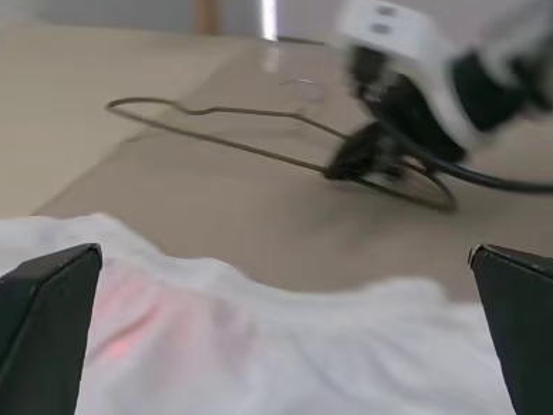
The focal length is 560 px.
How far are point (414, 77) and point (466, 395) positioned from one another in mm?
182

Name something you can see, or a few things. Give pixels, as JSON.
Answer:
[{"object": "wire hanger", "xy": [260, 127]}]

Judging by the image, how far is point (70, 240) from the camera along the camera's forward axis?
0.351 m

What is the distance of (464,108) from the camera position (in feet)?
1.126

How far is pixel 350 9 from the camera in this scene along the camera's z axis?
33.7cm

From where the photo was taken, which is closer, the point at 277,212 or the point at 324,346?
the point at 324,346

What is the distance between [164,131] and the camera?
1.731 feet

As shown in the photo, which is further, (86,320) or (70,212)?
(70,212)

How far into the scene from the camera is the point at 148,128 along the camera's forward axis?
535 mm

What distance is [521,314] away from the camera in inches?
3.60

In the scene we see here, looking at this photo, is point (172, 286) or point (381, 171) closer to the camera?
point (172, 286)

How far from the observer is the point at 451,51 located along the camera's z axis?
35.0 centimetres

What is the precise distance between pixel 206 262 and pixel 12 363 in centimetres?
27.4

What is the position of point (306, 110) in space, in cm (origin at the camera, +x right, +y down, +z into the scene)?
(2.9, -9.6, 56.6)

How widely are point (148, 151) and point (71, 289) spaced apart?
1.381 ft

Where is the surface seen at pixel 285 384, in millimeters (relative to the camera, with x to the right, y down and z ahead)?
(4, 84, 264)

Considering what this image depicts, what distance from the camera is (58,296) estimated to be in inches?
3.10

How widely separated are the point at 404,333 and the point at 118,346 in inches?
5.66
